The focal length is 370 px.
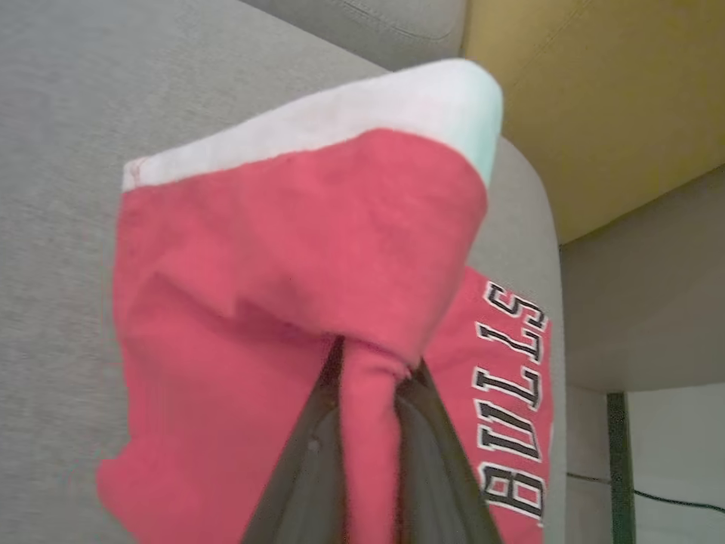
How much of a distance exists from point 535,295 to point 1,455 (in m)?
0.370

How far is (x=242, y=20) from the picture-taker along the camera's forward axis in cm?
31.6

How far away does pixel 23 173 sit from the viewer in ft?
0.626

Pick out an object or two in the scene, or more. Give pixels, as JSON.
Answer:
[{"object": "red garment", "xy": [278, 248]}]

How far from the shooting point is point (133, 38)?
259 mm

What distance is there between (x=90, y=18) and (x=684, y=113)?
0.513 m

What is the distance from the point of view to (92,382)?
6.67 inches

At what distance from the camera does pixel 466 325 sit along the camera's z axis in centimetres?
27.6

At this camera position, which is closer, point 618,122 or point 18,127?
point 18,127

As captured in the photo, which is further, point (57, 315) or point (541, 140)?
point (541, 140)

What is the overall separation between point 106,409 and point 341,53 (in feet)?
1.105

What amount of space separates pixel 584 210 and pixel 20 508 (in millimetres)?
604

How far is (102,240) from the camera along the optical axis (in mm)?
194

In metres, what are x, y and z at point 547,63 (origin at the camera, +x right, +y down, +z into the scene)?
(0.183, -0.206, 0.377)

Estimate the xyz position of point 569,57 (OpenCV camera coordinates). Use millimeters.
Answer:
(197, -204, 361)

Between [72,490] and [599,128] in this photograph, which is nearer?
[72,490]

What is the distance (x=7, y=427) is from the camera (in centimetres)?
15.2

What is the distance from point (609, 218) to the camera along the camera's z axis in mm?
516
